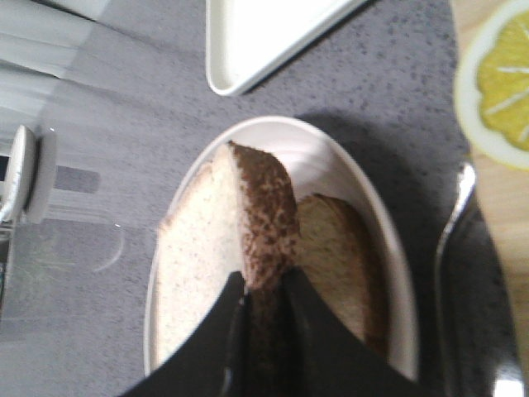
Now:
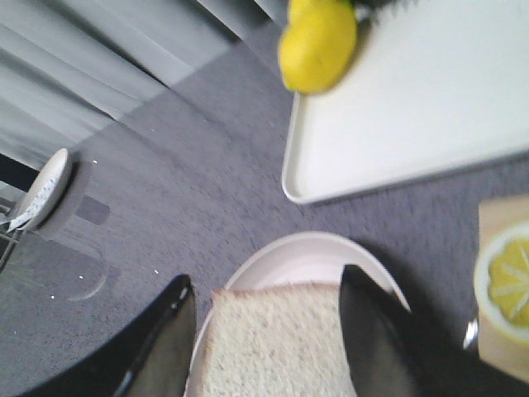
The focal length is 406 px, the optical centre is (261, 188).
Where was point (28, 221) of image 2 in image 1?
[11, 210]
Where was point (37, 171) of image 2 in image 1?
[7, 157]
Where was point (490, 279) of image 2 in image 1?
[482, 96]
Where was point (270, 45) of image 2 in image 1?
out of view
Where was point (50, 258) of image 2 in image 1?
[35, 241]
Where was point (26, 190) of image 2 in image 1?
[3, 180]
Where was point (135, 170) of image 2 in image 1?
[83, 125]
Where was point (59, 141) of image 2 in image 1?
[19, 120]
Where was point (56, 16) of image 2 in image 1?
out of view
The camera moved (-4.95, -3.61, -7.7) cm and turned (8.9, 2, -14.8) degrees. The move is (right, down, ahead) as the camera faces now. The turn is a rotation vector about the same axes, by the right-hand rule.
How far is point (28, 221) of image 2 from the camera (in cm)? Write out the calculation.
Same point in image 1: (11, 210)
Lens distortion: small
Without the rotation = (11, 210) rotated by (-8.9, -2, 14.8) degrees = (-16, 206)
Shift in x = -16 - 28 = -44 px
Pixels from centre = -16 - 261 = -277 px
Depth = (focal length * move right - pixels from centre * move ahead) / shift = (406 * (-4.95) - (-277) * (-7.7)) / (-44) = (-2009.7 - 2132.9) / (-44) = -4142.6 / (-44) = 94.2 cm
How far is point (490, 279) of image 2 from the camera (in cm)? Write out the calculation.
Same point in image 1: (482, 96)
Lens distortion: small
Without the rotation = (482, 96) rotated by (-8.9, -2, 14.8) degrees = (469, 216)
Shift in y = 216 - 279 = -63 px
Pixels from centre = 216 - 188 = 28 px
Depth = (focal length * move down - pixels from centre * move ahead) / shift = (406 * (-3.61) - 28 * (-7.7)) / (-63) = (-1465.66 - (-215.6)) / (-63) = -1250.06 / (-63) = 19.8 cm
